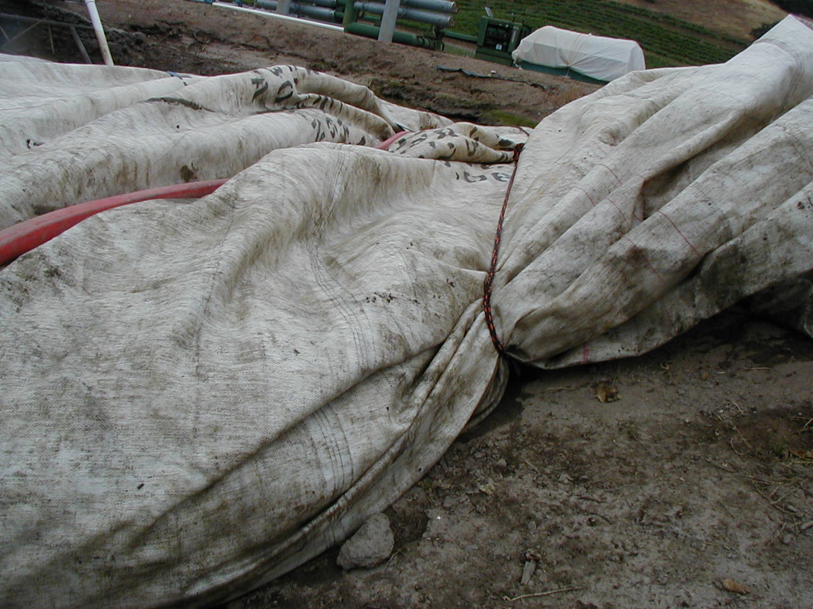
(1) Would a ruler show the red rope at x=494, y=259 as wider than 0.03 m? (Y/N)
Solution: N
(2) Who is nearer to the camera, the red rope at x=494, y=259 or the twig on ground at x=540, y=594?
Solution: The twig on ground
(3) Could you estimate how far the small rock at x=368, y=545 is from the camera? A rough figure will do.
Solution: 1.7 m
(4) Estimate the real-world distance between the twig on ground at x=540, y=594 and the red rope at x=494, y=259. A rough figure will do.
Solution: 0.9 m
